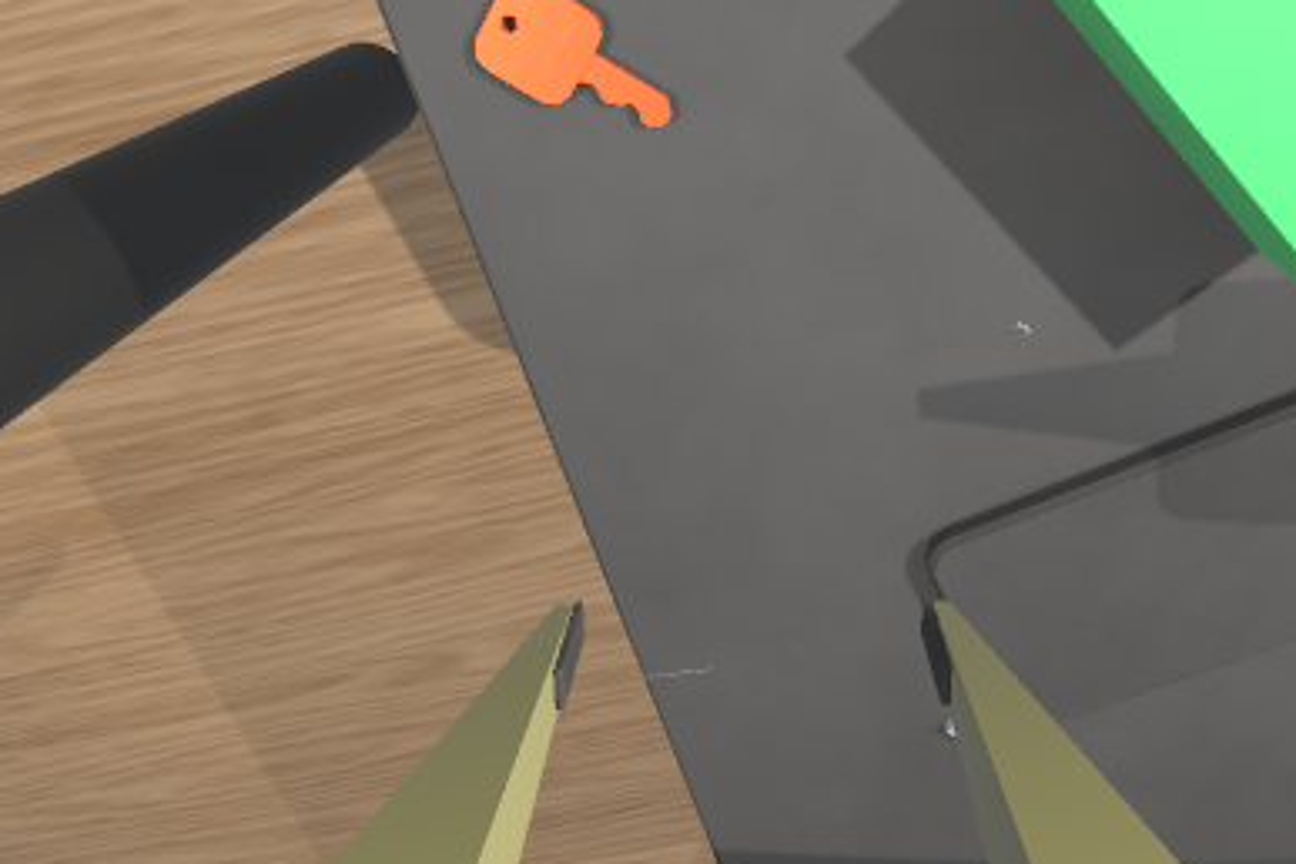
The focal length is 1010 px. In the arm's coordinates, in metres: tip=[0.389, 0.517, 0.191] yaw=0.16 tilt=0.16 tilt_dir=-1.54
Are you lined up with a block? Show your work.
Block: at (1264, 85)
Going straight down, the gripper lands at: (761, 350)
Error right in the image: about 0.093 m
Error up in the image: about 0.078 m
Image right, in the arm's axes = (cos(yaw), sin(yaw)) = (cos(0.16), sin(0.16)) = (0.987, 0.159)
Image up, in the arm's axes = (-sin(yaw), cos(yaw)) = (-0.159, 0.987)
Move = error right * image right + error up * image up = 0.093 * (0.987, 0.159) + 0.078 * (-0.159, 0.987) = (0.079, 0.092) m
Goal = tip + move = (0.389, 0.517) + (0.079, 0.092) = (0.468, 0.609) m
Distance to move = sqrt(0.079^2 + 0.092^2) = 0.121 m
Lined up (within 0.02 m)? 0.121 >= 0.02, so no
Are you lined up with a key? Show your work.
Key: at (557, 48)
Going straight down, the gripper lands at: (761, 350)
Error right in the image: about -0.045 m
Error up in the image: about 0.077 m
Image right, in the arm's axes = (cos(yaw), sin(yaw)) = (cos(0.16), sin(0.16)) = (0.987, 0.159)
Image up, in the arm's axes = (-sin(yaw), cos(yaw)) = (-0.159, 0.987)
Move = error right * image right + error up * image up = -0.045 * (0.987, 0.159) + 0.077 * (-0.159, 0.987) = (-0.057, 0.069) m
Goal = tip + move = (0.389, 0.517) + (-0.057, 0.069) = (0.332, 0.586) m
Distance to move = sqrt((-0.057)^2 + 0.069^2) = 0.089 m
Lined up (within 0.02 m)? 0.089 >= 0.02, so no
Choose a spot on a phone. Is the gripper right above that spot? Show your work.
Phone: at (1254, 527)
Going straight down, the gripper lands at: (761, 350)
Error right in the image: about 0.133 m
Error up in the image: about -0.049 m
Image right, in the arm's axes = (cos(yaw), sin(yaw)) = (cos(0.16), sin(0.16)) = (0.987, 0.159)
Image up, in the arm's axes = (-sin(yaw), cos(yaw)) = (-0.159, 0.987)
Move = error right * image right + error up * image up = 0.133 * (0.987, 0.159) + (-0.049) * (-0.159, 0.987) = (0.139, -0.027) m
Goal = tip + move = (0.389, 0.517) + (0.139, -0.027) = (0.528, 0.490) m
Distance to move = sqrt(0.139^2 + (-0.027)^2) = 0.142 m
Lined up (within 0.02 m)? 0.142 >= 0.02, so no
